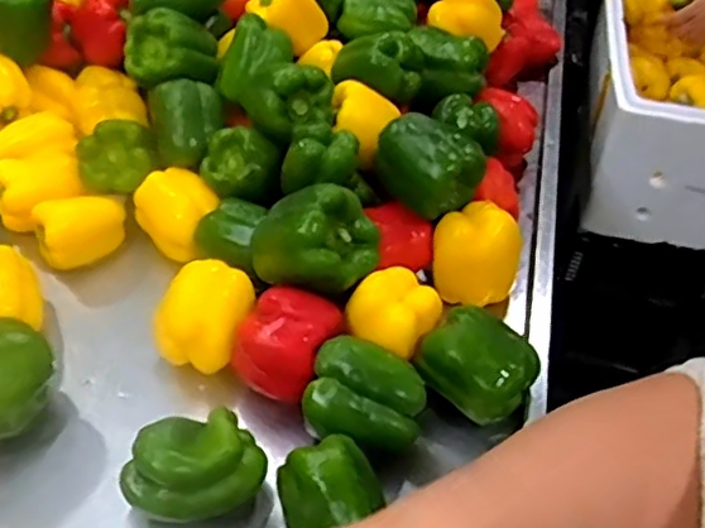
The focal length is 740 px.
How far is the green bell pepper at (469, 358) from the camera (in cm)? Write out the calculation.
Endpoints: (430, 330), (520, 404)
True span ~ 10.9 cm
Span in the image = sqrt((520 - 430)**2 + (404 - 330)**2) = 117 px
Depth = focal length * true span / span in the image = 740 * 10.9 / 117 = 68.9 cm
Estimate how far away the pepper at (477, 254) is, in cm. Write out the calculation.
Endpoints: (480, 200), (480, 307)
True span ~ 11.4 cm
Span in the image = 307 - 200 = 107 px
Depth = focal length * true span / span in the image = 740 * 11.4 / 107 = 78.8 cm
